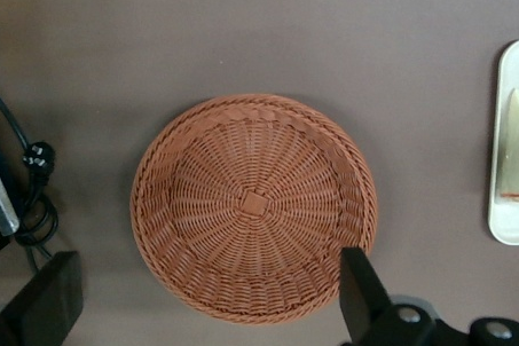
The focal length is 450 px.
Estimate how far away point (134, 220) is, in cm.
52.9
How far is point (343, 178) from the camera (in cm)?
54.5
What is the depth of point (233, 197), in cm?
56.2
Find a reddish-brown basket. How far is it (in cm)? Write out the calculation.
Position in the image: (253, 189)
Opposite edges: (183, 300), (321, 114)
Span in the image = √((321 - 183)² + (300 - 114)²) = 232 px
Real span ≈ 28.6 cm
Depth = focal length · real span / span in the image = 450 · 28.6 / 232 = 55.5 cm
